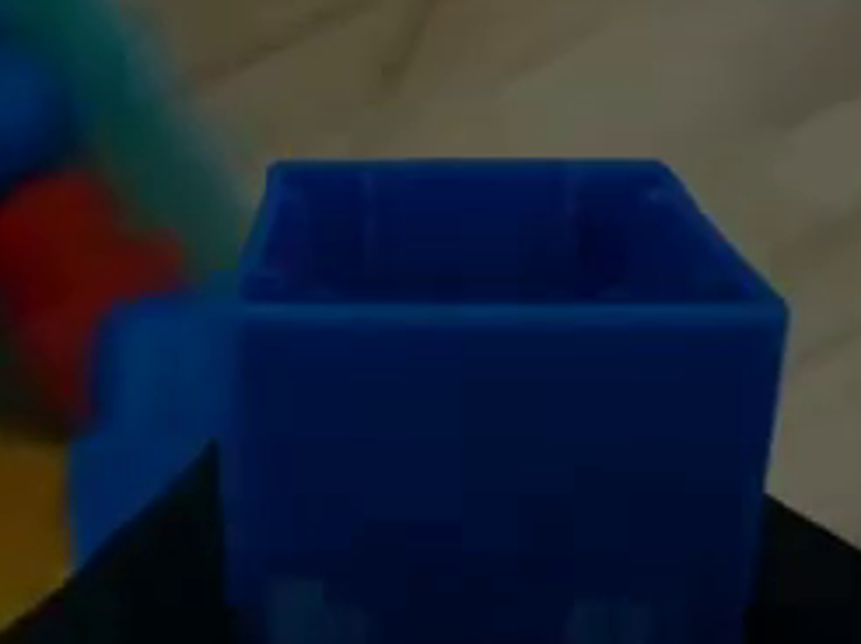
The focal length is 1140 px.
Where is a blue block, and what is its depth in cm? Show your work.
Pixel: (509, 477)
Edges: (220, 486), (762, 505)
Size in the image = √((762 − 220)² + (505 − 486)²) = 542 px
Physical size ≈ 3.2 cm
Distance from the camera = focal length × physical size / size in the image = 1140 × 3.2 / 542 = 6.7 cm
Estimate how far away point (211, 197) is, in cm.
17.3
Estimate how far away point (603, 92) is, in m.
0.249
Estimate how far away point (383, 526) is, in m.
0.068
